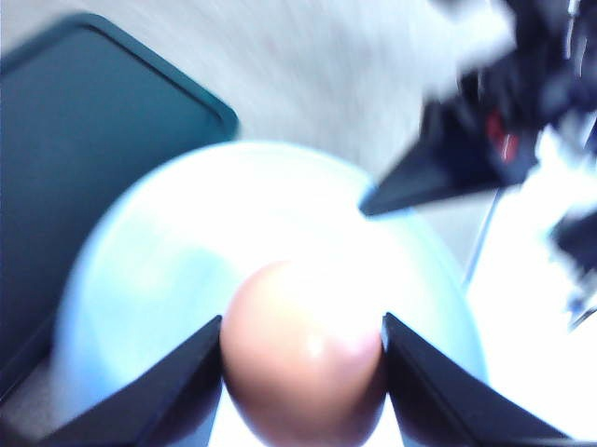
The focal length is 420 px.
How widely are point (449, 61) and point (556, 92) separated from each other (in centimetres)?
27.3

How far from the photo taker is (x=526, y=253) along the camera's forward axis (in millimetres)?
369

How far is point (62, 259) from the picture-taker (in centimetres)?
25.9

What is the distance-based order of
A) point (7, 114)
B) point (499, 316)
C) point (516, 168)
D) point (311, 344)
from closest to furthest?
1. point (311, 344)
2. point (516, 168)
3. point (7, 114)
4. point (499, 316)

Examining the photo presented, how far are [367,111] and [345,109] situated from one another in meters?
0.02

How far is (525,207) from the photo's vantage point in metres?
0.39

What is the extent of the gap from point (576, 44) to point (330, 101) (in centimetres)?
21.1

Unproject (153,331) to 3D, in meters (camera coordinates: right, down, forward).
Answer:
(-0.079, 0.054, 0.213)

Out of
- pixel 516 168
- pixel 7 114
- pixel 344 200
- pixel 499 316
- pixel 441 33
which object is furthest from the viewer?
pixel 441 33

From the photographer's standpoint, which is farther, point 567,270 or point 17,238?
point 567,270

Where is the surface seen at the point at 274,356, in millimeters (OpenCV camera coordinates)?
(-8, 30, 94)

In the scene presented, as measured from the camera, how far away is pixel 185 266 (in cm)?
22.7

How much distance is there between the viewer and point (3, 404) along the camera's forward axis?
224 mm

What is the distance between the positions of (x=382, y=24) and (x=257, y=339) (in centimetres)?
42.5

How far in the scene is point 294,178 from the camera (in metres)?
0.25

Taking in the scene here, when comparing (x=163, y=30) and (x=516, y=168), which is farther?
(x=163, y=30)

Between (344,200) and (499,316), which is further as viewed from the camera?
(499,316)

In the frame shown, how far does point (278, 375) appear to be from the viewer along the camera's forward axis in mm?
92

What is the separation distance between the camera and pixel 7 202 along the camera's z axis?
0.26 metres

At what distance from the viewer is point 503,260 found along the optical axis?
360mm

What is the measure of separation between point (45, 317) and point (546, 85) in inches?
11.46

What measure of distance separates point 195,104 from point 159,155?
0.05 meters

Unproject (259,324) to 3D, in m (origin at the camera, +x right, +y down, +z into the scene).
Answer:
(-0.012, 0.024, 0.099)
